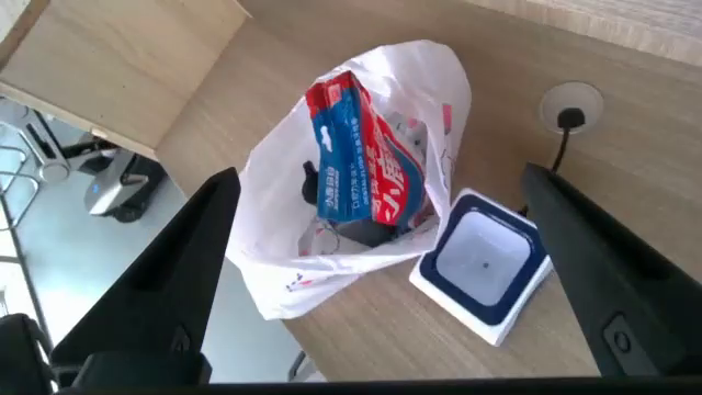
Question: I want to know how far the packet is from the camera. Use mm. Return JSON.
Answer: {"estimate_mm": 322}

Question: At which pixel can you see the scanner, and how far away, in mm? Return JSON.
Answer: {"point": [482, 263], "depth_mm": 333}

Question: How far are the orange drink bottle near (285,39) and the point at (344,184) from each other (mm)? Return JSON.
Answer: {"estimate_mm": null}

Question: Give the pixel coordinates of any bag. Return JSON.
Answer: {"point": [269, 229]}

